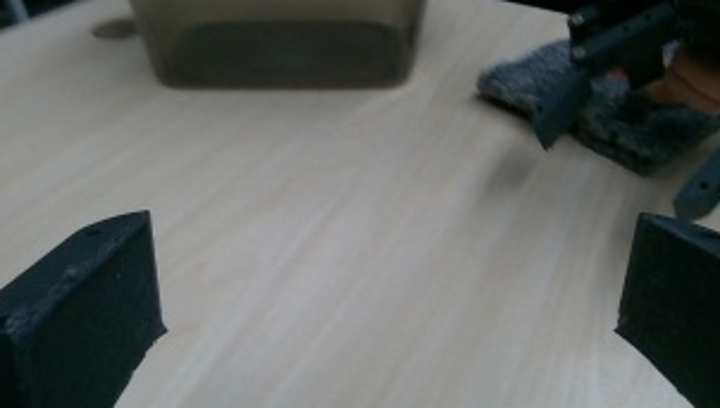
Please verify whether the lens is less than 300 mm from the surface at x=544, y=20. no
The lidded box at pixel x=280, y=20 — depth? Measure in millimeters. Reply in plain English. The depth of the lidded box at pixel x=280, y=20 is 342 mm.
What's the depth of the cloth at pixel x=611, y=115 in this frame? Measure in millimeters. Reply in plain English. The cloth at pixel x=611, y=115 is at a depth of 329 mm.
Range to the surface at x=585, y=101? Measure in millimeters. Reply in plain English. The distance from the camera to the surface at x=585, y=101 is 268 mm.
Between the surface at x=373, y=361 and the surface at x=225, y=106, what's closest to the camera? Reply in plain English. Looking at the surface at x=373, y=361 and the surface at x=225, y=106, the camera sits closer to the surface at x=373, y=361.
